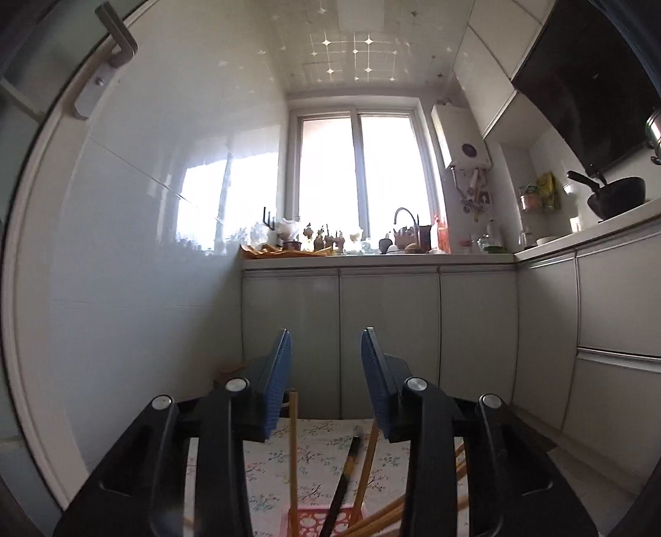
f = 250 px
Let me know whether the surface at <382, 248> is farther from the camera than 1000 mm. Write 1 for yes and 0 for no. 1
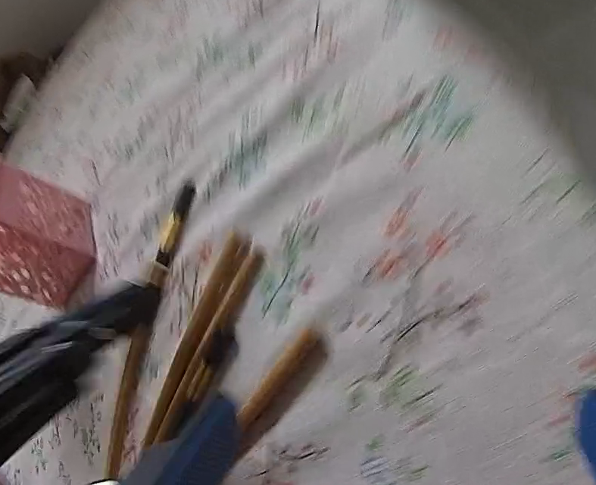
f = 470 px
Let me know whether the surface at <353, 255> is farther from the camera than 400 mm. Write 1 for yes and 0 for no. 0
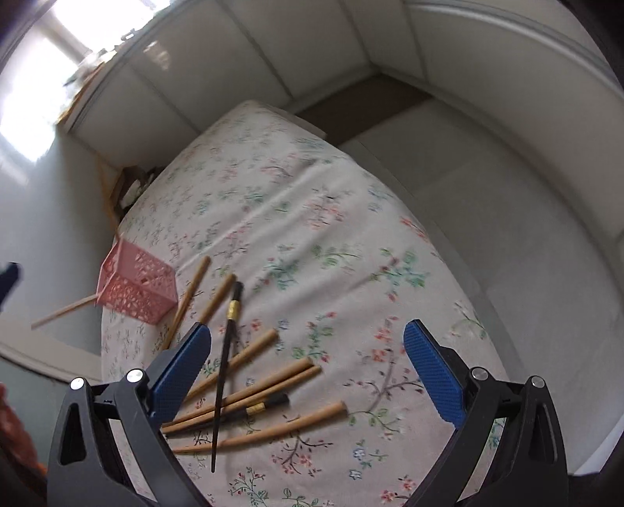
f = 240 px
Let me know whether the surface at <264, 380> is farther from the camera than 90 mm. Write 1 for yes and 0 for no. 1
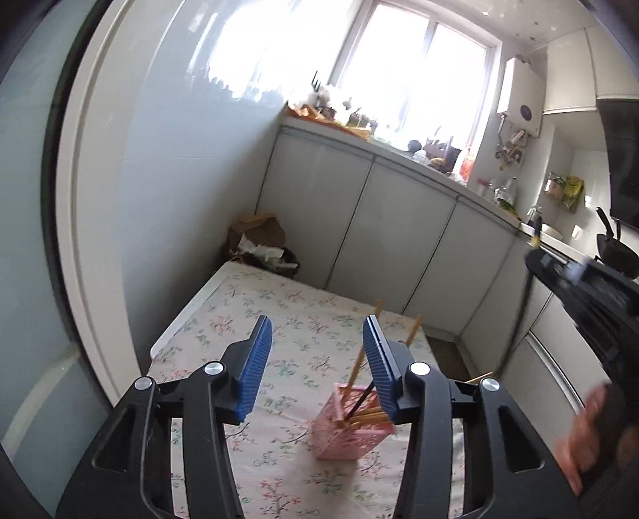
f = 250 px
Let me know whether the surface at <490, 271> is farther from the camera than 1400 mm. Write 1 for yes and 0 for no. 0
